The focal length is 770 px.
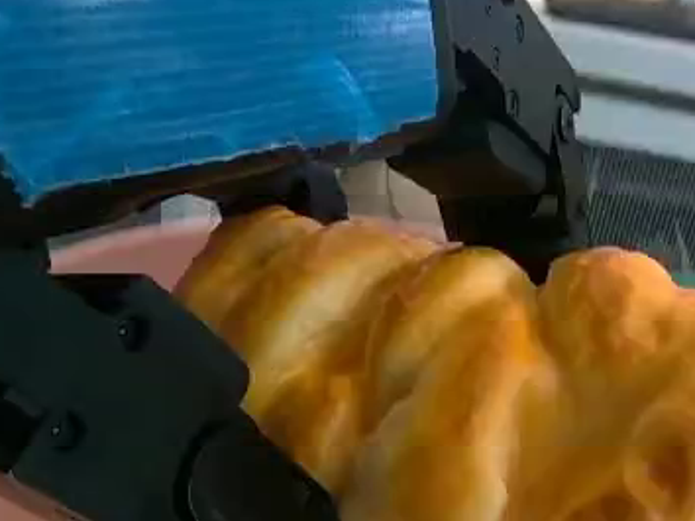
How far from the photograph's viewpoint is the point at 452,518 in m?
0.103

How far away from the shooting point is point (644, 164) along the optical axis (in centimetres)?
109.0

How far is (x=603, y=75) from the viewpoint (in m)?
0.929

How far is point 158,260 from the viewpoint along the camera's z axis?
0.712ft

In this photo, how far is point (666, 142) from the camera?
3.084 feet

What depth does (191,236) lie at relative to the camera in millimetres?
222

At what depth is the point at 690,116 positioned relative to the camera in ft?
3.019

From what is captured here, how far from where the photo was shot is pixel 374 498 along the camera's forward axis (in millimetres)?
105

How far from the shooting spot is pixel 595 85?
0.951 meters
